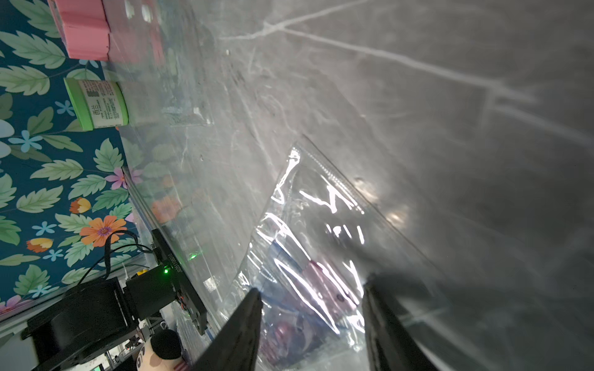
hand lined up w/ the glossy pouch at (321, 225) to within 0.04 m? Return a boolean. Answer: True
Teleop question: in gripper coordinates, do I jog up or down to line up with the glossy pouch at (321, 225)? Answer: up
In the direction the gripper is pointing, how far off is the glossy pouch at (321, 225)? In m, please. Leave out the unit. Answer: 0.023
